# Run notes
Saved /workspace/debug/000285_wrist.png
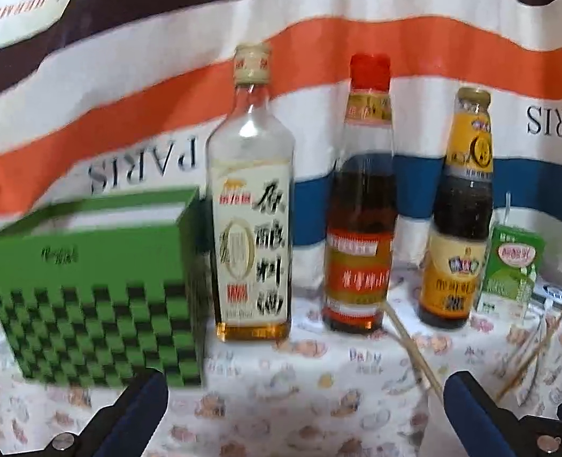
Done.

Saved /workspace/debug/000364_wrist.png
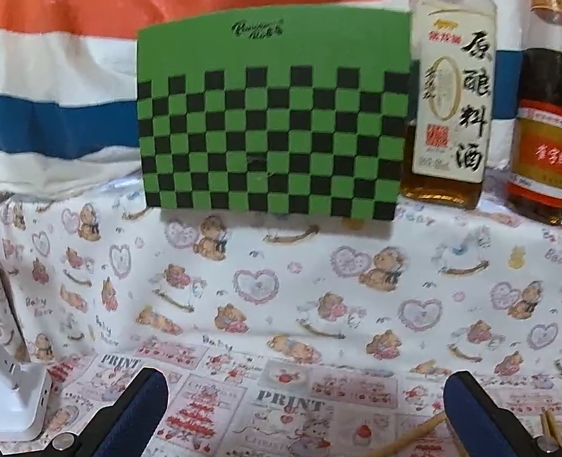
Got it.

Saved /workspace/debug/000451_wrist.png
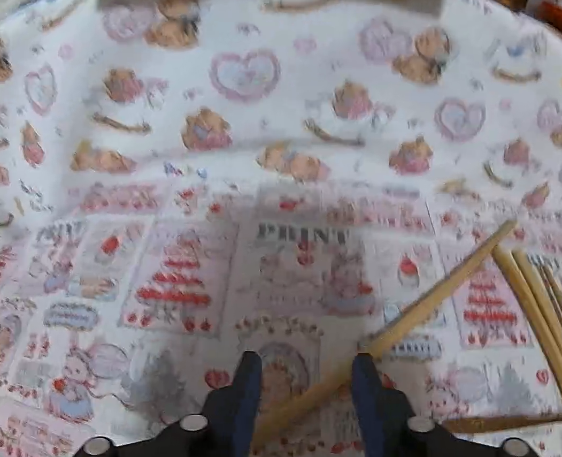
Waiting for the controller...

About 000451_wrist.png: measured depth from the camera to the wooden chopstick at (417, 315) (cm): 15.3
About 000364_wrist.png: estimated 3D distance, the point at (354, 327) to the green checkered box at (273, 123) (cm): 16.6
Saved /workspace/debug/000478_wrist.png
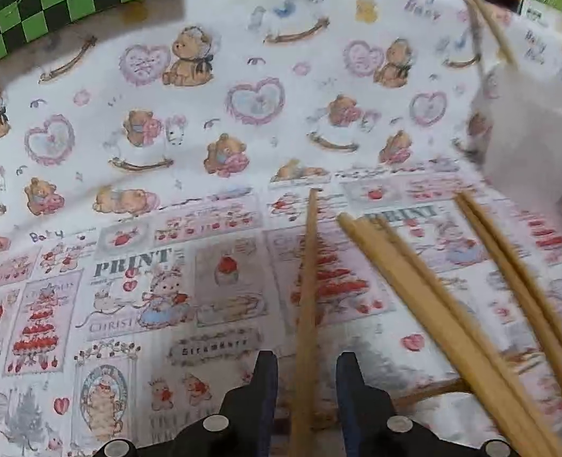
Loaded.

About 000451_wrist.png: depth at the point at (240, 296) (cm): 15.9
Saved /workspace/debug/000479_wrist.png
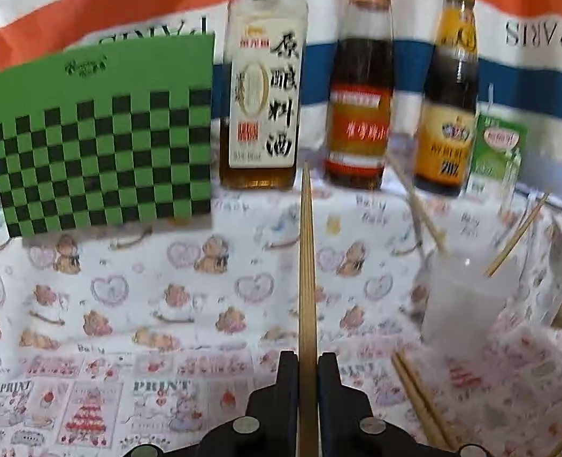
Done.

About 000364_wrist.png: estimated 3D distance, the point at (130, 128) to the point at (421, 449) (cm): 36.5
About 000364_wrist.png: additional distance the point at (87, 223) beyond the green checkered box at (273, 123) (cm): 8.2
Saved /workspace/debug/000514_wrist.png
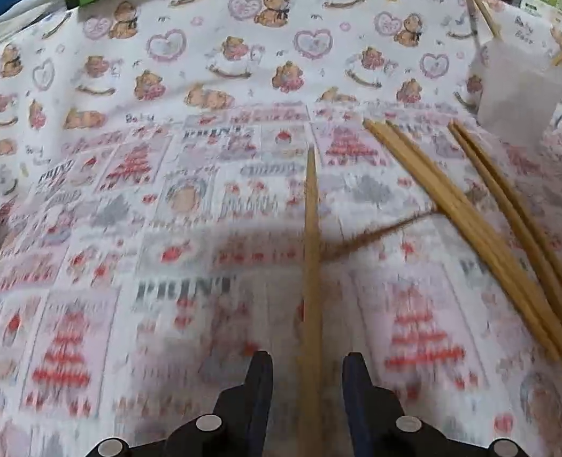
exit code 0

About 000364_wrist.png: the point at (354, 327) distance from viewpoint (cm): 24.9
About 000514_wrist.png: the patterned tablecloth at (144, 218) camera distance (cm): 19.8
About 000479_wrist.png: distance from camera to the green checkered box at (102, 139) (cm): 19.4
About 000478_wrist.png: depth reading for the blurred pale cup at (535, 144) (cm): 17.8
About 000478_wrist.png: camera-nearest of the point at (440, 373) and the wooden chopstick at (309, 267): point at (440, 373)
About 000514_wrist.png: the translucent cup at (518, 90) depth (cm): 23.4
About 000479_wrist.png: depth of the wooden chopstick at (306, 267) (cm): 16.8
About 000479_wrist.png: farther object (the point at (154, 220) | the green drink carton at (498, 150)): green drink carton at (498, 150)
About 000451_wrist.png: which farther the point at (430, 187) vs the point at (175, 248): point at (430, 187)
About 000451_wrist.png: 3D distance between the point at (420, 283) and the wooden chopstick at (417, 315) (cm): 2.1
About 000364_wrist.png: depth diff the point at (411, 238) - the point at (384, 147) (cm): 3.6
